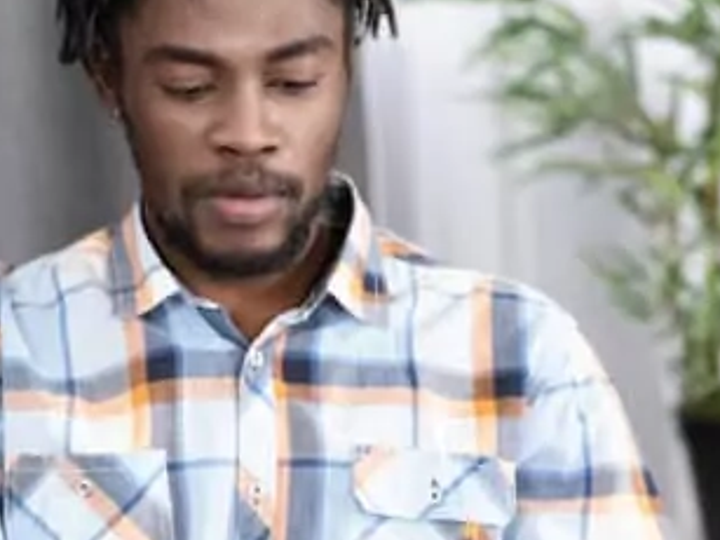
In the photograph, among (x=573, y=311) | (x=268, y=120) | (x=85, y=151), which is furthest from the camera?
(x=573, y=311)

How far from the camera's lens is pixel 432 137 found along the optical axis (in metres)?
2.72

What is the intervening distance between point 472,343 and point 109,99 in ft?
0.87

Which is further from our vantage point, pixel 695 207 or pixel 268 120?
pixel 695 207

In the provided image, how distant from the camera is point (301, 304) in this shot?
1.80 m

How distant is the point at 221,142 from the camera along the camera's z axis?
172 cm

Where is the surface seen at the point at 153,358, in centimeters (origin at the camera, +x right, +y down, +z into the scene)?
(-12, 5, 177)

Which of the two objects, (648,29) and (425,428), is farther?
(648,29)

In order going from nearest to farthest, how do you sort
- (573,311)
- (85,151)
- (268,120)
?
(268,120)
(85,151)
(573,311)

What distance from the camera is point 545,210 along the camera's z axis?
2821 millimetres

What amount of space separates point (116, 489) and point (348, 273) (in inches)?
7.5

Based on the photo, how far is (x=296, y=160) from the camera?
1741 millimetres

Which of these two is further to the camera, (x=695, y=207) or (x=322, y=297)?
(x=695, y=207)

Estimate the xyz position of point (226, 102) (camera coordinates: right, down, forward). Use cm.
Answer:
(-8, -10, 172)

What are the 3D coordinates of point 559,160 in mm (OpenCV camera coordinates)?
(171, -93, 2545)

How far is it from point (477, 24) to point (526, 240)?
0.22 meters

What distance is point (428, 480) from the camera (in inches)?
68.8

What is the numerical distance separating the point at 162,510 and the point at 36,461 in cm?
8

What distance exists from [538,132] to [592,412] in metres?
0.96

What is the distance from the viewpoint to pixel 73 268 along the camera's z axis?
1798 millimetres

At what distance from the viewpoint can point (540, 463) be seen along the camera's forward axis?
177 centimetres

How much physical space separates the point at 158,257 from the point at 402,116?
0.86 meters

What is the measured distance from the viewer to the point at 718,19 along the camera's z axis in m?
2.63
